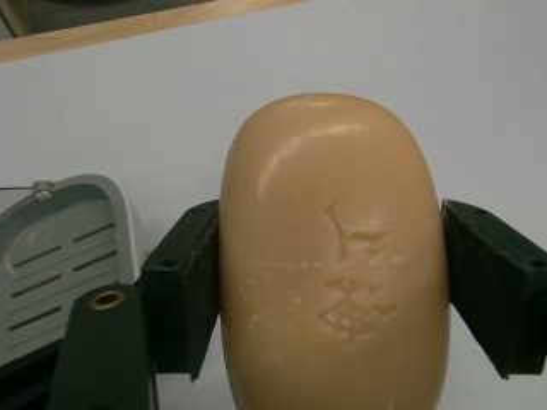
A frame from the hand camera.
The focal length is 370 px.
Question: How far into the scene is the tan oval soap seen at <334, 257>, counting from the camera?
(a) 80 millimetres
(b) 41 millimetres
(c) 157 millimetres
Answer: (a) 80 millimetres

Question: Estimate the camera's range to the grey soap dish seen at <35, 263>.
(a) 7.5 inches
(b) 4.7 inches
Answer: (a) 7.5 inches

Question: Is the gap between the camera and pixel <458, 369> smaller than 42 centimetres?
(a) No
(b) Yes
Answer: (b) Yes

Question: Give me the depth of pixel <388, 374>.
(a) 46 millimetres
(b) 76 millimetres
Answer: (b) 76 millimetres

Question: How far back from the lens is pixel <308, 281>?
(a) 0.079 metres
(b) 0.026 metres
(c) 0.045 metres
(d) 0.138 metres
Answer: (a) 0.079 metres

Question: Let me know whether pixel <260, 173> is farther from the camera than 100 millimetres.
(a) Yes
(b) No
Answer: (b) No

